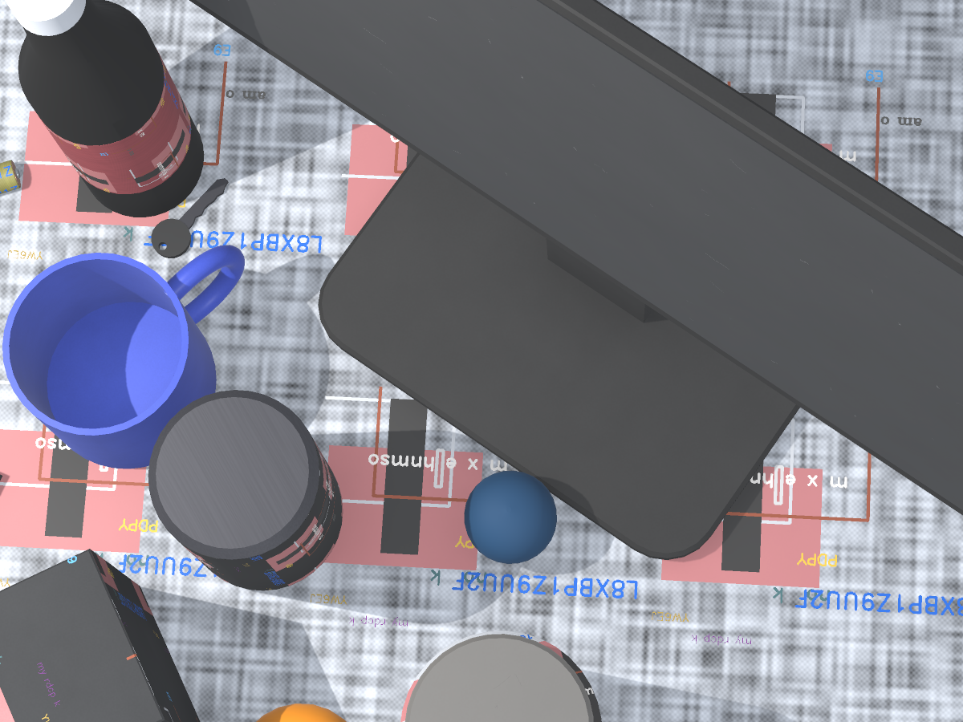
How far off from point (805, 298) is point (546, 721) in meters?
0.221

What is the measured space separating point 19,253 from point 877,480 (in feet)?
1.394

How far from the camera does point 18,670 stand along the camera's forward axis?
105.7 cm

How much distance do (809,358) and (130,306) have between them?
362 millimetres

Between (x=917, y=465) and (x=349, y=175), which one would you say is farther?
(x=349, y=175)

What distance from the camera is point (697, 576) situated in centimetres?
117.5

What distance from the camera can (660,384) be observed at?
118.5cm

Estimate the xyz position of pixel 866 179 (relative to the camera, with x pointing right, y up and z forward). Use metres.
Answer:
(0.121, 0.057, 0.797)

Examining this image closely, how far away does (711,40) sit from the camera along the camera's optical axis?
1.232 m

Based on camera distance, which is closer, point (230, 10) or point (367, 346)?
point (230, 10)

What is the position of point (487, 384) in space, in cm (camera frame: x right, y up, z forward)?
(0.3, -1.1, 118.9)

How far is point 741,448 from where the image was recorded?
117.7 cm

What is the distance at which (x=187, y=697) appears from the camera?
1164mm

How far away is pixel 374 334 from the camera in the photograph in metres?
1.197

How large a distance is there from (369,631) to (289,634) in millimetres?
37

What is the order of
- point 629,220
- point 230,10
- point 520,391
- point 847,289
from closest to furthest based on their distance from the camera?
point 847,289
point 629,220
point 230,10
point 520,391

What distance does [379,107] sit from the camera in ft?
3.601
